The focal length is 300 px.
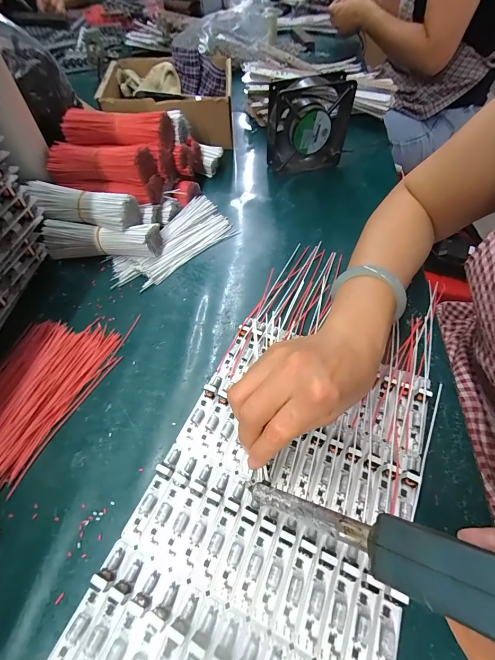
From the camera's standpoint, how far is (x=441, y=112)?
84.3 centimetres

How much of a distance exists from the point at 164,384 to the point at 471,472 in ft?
0.906

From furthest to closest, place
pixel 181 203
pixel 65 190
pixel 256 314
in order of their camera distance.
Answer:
1. pixel 181 203
2. pixel 65 190
3. pixel 256 314

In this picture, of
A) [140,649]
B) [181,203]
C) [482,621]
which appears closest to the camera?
[482,621]

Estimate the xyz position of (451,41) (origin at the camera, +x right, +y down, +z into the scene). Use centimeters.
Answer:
(50.1, -71.1, 73.4)

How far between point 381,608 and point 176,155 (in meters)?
0.511

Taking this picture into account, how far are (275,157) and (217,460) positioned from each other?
0.476 meters

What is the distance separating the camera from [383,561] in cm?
13.2

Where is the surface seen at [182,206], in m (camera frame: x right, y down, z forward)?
(-0.095, -0.180, 0.437)

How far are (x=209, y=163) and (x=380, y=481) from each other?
49.2cm

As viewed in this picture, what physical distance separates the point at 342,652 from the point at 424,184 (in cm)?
38.9

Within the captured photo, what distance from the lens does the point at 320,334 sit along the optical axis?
24.4 centimetres

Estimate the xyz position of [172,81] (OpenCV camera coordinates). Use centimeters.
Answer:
(-13.6, -45.2, 54.2)

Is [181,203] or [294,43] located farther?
[294,43]

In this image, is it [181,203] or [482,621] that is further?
[181,203]

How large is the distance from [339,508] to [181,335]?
0.217 meters

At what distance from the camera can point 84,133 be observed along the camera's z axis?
39.4cm

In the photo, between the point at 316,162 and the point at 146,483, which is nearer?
the point at 146,483

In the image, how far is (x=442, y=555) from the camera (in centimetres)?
12.1

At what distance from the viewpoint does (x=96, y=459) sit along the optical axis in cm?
25.3

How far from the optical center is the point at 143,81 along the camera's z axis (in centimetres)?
53.7

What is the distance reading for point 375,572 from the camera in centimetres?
13.3

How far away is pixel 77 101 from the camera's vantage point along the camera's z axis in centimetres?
45.2
